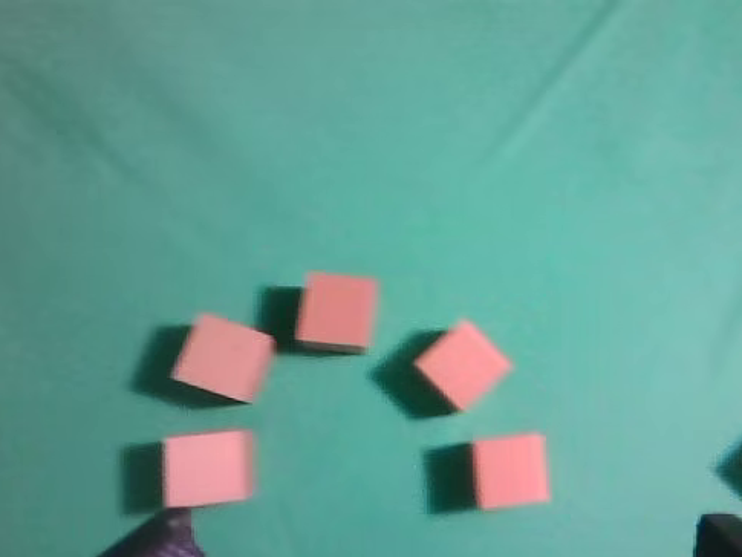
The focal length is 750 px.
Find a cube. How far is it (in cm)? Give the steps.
Location: (225, 358)
Edges: (213, 393), (237, 323)
Span in the image = √((237 - 213)² + (393 - 323)²) = 74 px
Physical span ≈ 3.1 cm
Distance from the camera = focal length × physical span / span in the image = 750 × 3.1 / 74 = 31.4 cm
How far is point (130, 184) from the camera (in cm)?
35.8
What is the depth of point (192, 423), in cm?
34.1
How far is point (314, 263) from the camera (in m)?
0.358
